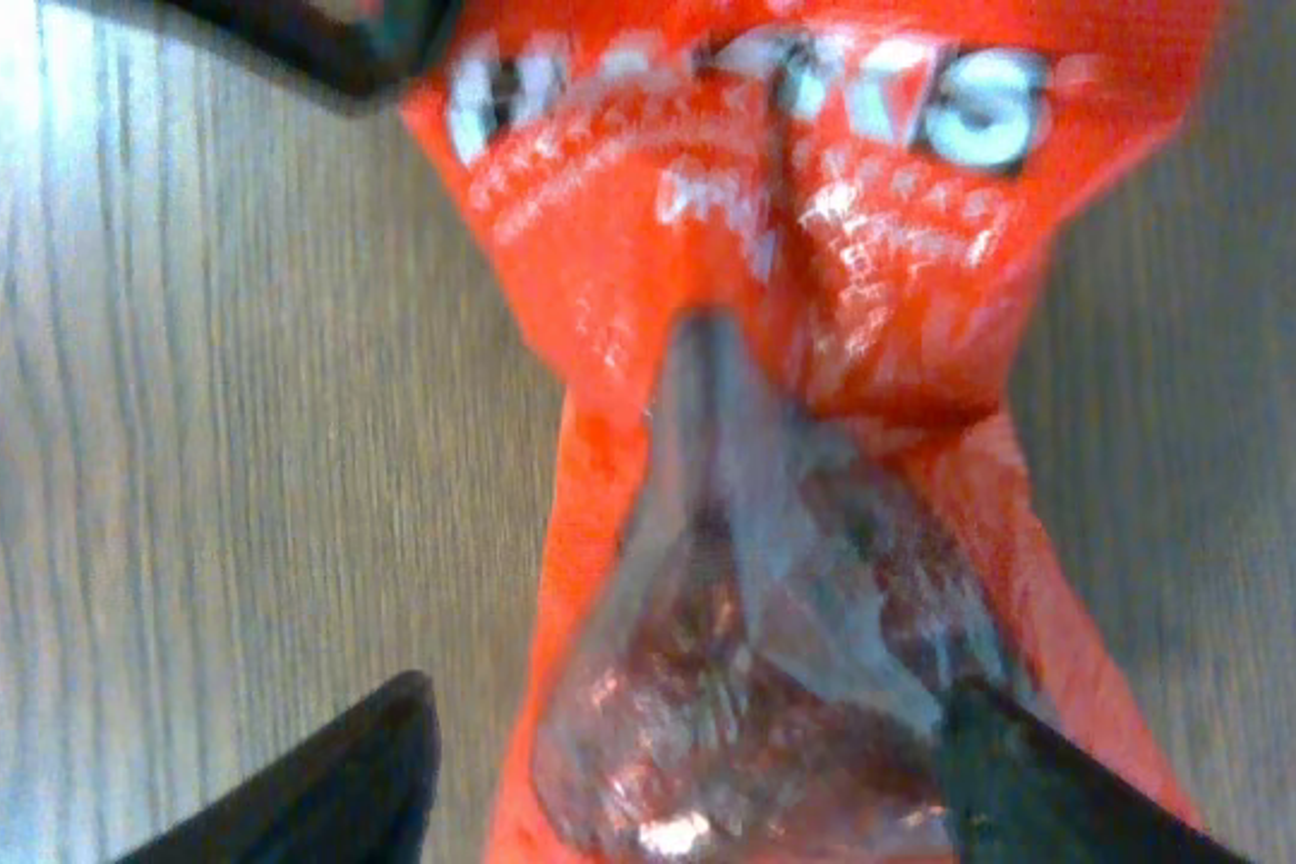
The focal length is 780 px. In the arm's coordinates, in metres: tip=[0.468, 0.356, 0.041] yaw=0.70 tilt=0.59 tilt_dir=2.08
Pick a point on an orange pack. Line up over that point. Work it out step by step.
Orange pack: pixel (769, 181)
Going straight down, the gripper lands at: (653, 660)
Gap right in the picture ≈ 0.010 m
Gap up in the picture ≈ 0.068 m
Picture right, in the arm's axes = (cos(yaw), sin(yaw)) = (cos(0.70), sin(0.70)) = (0.765, 0.644)
Picture up, in the arm's axes = (-sin(yaw), cos(yaw)) = (-0.644, 0.765)
Move = gap right × picture right + gap up × picture up = 0.010 × (0.765, 0.644) + 0.068 × (-0.644, 0.765) = (-0.036, 0.058) m
New position = tip + move = (0.468, 0.356) + (-0.036, 0.058) = (0.432, 0.414) m
Length of the move = √((-0.036)² + 0.058²) = 0.068 m
Lined up to begin with (within 0.02 m)? 0.068 ≥ 0.02, so no
